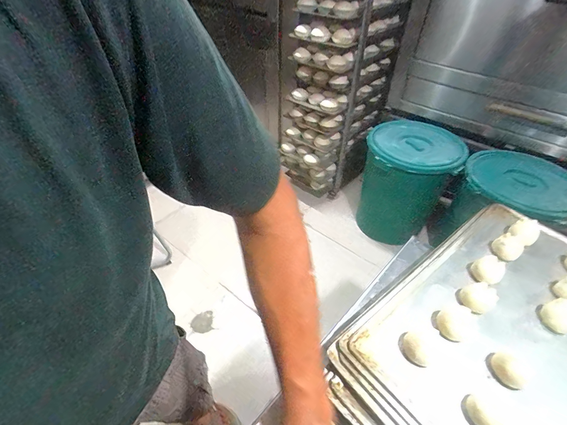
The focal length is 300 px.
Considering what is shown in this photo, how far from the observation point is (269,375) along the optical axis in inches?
44.57

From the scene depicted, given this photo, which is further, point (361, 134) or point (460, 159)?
point (361, 134)

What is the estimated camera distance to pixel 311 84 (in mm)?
1462

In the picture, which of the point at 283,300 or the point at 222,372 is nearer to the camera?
the point at 283,300

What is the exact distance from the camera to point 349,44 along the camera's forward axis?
1.278m

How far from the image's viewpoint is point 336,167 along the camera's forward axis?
1.706 m

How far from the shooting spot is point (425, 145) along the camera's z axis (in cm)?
139.1

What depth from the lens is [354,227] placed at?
167.2cm

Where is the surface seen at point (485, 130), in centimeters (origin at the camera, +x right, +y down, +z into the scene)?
(100.5, -40.8, 147.3)

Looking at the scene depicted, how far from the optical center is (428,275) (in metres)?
0.452

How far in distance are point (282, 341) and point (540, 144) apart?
159.7 cm

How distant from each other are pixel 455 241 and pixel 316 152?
46.52 inches

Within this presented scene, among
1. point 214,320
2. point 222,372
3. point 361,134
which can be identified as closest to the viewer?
point 222,372

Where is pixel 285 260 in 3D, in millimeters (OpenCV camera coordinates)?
(2, 50, 309)

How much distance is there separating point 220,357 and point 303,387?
1.022 m

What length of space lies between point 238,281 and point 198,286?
18.5cm

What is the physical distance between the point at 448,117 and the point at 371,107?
40.6cm

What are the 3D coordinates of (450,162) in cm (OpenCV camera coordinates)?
(72.3, -21.4, 127.8)

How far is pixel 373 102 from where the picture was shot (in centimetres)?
166.1

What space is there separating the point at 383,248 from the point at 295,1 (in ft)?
4.006

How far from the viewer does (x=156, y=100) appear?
0.750 feet

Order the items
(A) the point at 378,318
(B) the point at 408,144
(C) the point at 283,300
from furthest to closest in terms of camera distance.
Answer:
(B) the point at 408,144 > (A) the point at 378,318 > (C) the point at 283,300

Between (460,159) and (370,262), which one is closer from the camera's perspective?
(460,159)
